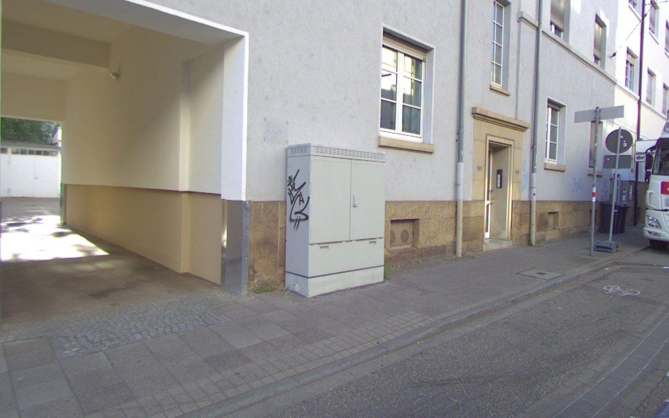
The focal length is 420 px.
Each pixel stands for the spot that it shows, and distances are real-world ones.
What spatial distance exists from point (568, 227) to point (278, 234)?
413 inches

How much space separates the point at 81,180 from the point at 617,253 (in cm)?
1326

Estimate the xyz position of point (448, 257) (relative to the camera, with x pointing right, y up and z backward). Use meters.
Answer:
(2.17, -0.88, -7.90)

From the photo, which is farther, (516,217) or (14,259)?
(516,217)

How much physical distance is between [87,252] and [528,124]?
998 centimetres

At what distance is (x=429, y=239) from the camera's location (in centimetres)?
769

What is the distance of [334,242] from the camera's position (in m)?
5.38

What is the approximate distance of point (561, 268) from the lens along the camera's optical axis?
292 inches

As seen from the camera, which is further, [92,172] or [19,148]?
[19,148]

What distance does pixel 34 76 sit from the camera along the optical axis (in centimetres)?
1205

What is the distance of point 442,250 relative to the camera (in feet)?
26.3

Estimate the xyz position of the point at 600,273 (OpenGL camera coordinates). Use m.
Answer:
(4.86, -1.13, -7.52)

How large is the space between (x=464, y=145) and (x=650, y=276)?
3969mm

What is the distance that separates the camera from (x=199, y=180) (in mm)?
6014

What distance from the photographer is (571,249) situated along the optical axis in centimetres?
979

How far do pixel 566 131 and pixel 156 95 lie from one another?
11.2m

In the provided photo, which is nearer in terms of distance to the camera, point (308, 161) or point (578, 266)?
point (308, 161)

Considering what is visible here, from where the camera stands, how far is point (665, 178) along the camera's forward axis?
34.2ft

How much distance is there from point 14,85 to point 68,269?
8552 millimetres

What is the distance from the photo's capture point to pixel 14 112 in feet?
38.6

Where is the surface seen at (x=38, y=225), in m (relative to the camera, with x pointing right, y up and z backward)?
(-8.40, -0.45, -12.06)

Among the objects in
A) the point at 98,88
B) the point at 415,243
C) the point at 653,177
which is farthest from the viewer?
the point at 653,177

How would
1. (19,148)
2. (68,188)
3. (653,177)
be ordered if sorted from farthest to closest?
(19,148)
(68,188)
(653,177)
